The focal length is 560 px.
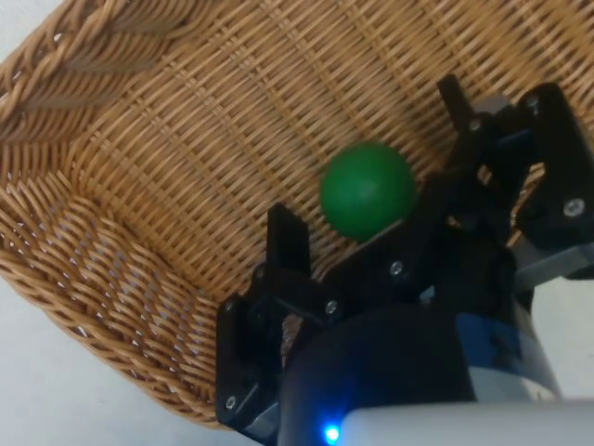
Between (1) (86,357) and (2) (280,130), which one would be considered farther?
(1) (86,357)

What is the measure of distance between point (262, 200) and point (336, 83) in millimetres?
68

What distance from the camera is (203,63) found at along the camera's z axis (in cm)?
25.4

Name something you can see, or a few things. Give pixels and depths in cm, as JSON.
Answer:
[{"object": "ball", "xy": [366, 189], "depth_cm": 24.5}]

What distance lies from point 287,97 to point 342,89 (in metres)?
0.03

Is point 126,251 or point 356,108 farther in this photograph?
point 126,251

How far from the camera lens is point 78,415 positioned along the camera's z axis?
0.37 meters

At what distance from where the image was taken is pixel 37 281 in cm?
24.9

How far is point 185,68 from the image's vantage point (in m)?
0.26

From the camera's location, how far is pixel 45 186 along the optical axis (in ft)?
0.87

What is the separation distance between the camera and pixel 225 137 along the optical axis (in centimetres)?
27.0

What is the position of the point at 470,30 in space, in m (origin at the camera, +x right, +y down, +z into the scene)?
(0.074, -0.088, 0.247)

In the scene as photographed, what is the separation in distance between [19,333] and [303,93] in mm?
223

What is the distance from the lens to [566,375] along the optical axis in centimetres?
35.3

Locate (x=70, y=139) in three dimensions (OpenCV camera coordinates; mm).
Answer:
(-108, -44, 269)

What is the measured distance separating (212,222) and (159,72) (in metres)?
0.08

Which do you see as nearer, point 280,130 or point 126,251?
point 280,130

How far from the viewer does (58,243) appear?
0.26m
